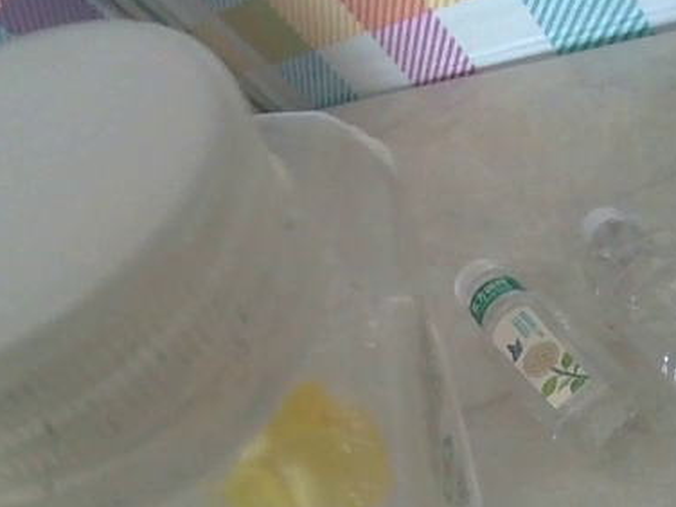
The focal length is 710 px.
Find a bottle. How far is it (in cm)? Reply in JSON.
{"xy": [569, 382], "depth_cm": 39.9}
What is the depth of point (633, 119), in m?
0.53
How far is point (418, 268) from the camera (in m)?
0.61
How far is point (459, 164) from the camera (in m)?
0.65
